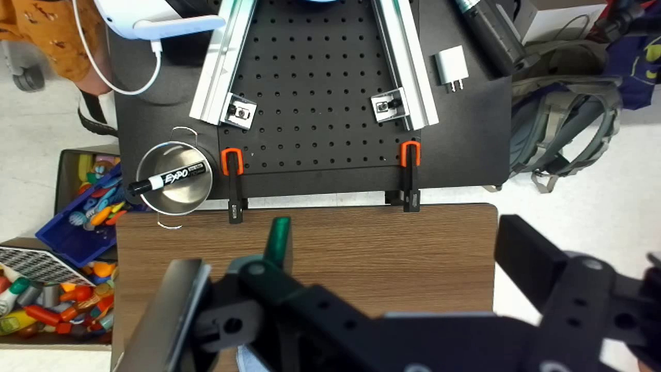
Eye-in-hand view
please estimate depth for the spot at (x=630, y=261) 148.1cm.
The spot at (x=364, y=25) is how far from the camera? The camera is 57.8cm from the spot at (x=364, y=25).
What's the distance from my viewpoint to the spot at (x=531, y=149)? The depth is 100.8cm.
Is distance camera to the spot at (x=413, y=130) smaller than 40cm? No.
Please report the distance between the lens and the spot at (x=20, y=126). Its depth is about 125.9cm.
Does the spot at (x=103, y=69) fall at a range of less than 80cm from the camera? Yes.
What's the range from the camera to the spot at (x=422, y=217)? 64.4cm from the camera.
